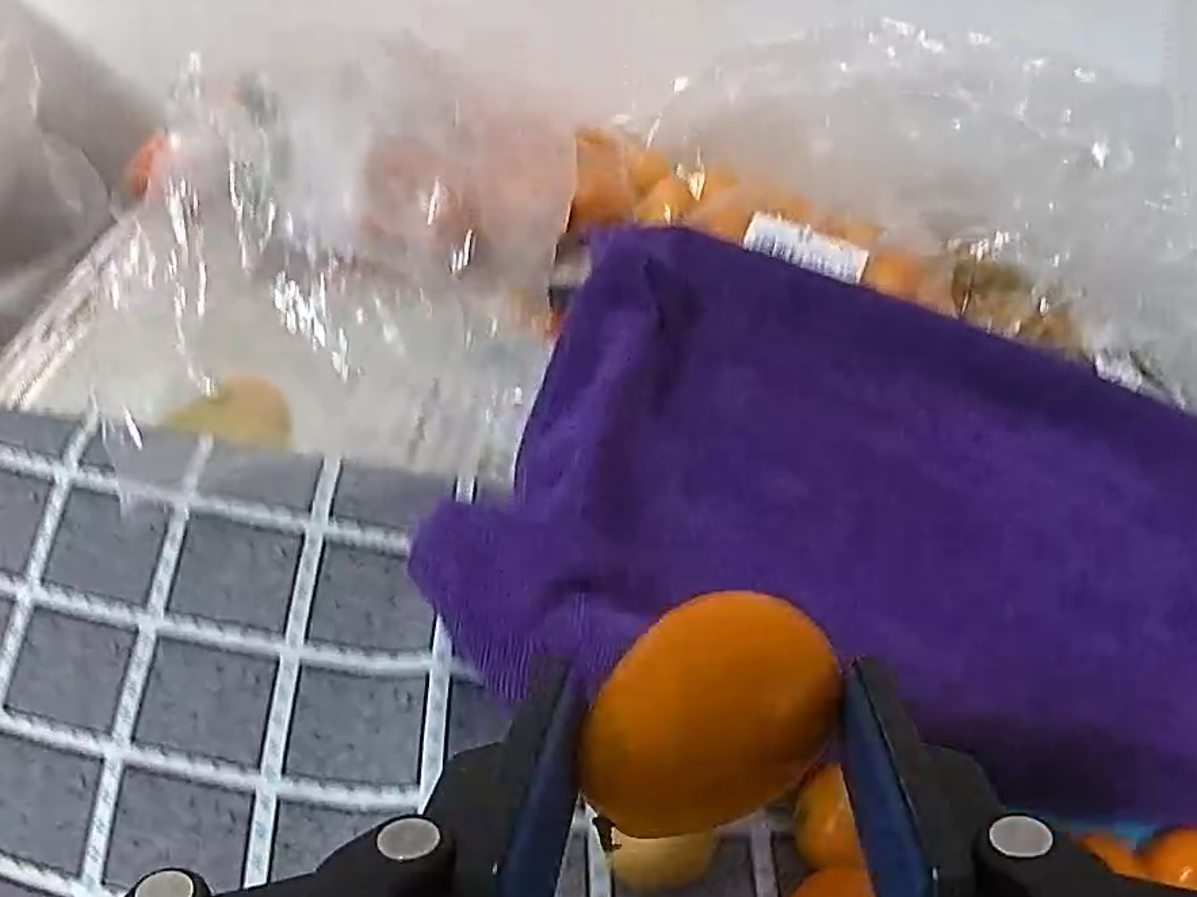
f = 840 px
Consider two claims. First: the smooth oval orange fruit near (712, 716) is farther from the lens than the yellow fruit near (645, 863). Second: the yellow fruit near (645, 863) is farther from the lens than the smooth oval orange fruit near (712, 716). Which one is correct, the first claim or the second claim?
the second claim
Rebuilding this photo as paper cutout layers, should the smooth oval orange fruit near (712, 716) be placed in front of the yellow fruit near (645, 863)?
yes
